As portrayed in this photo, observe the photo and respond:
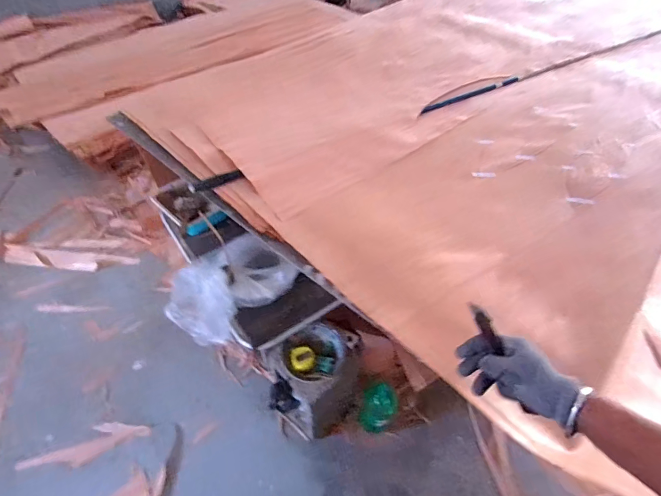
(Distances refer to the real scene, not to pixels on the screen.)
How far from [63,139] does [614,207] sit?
105.74 inches

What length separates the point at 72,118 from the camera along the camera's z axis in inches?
87.03

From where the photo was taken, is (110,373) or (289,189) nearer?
(289,189)

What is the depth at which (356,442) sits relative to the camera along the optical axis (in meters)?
1.171

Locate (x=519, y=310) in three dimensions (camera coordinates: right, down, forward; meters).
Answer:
(0.334, 0.111, 0.631)

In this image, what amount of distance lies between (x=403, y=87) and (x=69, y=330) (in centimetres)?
160.7

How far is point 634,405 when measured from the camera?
57.9 centimetres

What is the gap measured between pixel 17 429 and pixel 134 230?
0.933m

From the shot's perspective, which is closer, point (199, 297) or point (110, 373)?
point (199, 297)

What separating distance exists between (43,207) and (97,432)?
1329 mm

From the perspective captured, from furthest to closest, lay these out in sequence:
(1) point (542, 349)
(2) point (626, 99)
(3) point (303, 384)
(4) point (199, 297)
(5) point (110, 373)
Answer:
1. (5) point (110, 373)
2. (2) point (626, 99)
3. (3) point (303, 384)
4. (4) point (199, 297)
5. (1) point (542, 349)

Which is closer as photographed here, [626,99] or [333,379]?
[333,379]

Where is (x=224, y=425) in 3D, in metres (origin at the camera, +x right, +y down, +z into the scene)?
(-0.376, 0.627, 1.259)

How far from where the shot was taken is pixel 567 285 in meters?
0.641

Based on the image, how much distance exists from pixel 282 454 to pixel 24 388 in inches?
38.95

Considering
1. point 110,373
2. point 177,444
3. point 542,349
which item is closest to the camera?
point 542,349

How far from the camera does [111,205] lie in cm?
194.9

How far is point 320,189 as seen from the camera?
2.743 feet

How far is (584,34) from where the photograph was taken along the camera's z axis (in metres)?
1.324

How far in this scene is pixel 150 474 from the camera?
1131 mm

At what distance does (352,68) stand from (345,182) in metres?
0.637

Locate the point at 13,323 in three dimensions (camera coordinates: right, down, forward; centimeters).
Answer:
(-135.2, 32.1, 152.4)

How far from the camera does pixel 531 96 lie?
43.85 inches
